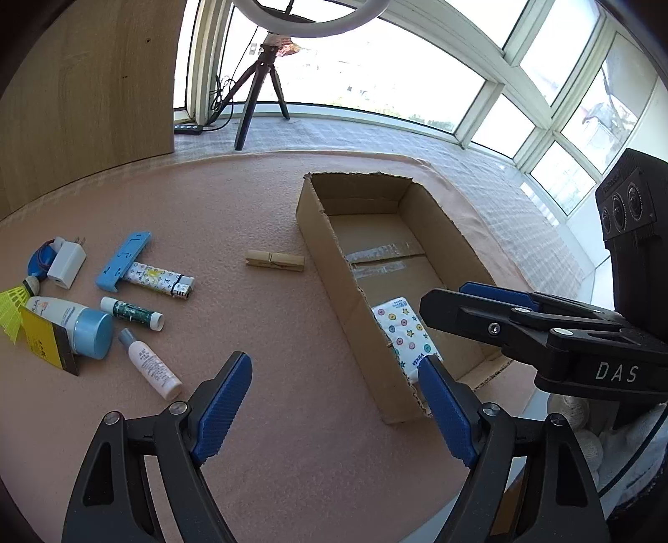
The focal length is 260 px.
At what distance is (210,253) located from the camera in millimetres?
248

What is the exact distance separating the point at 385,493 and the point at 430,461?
5.6cm

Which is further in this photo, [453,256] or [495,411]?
[453,256]

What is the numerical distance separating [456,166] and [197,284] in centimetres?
73.6

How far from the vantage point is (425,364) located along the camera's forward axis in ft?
0.343

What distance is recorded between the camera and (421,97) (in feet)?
2.073

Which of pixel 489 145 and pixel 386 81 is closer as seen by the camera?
pixel 386 81

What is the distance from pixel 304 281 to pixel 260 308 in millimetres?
55

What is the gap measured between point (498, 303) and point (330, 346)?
0.161m

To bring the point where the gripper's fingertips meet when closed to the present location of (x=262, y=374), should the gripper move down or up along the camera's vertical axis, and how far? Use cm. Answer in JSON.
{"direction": "down", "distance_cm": 3.9}

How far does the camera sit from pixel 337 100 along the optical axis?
54.9 cm

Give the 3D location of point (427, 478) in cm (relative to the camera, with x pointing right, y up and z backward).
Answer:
(8.7, -18.4, -18.6)

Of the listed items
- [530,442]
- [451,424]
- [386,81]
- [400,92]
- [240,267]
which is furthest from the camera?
[400,92]

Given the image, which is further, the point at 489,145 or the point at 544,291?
the point at 489,145

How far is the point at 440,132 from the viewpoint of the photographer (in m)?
0.772

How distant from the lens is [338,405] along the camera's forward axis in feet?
0.679

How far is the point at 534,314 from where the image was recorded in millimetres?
83

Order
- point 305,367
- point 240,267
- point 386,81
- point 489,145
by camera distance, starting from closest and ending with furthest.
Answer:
point 305,367
point 240,267
point 386,81
point 489,145

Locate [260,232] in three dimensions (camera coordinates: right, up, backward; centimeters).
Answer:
(-8.7, 6.1, -28.2)

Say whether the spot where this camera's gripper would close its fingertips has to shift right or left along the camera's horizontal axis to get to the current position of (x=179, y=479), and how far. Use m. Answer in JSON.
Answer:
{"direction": "left", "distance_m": 0.039}

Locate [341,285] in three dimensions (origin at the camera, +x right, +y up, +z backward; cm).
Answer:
(0.4, 0.0, -23.5)

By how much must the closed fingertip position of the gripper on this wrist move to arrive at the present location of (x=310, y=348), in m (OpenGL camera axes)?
(-0.023, -0.022, -0.098)

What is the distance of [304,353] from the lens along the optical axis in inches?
8.82

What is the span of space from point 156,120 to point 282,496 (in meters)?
0.492

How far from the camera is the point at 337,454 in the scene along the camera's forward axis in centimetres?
18.3

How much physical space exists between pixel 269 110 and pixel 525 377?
27.35 inches

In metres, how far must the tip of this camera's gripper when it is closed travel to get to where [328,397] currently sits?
0.100
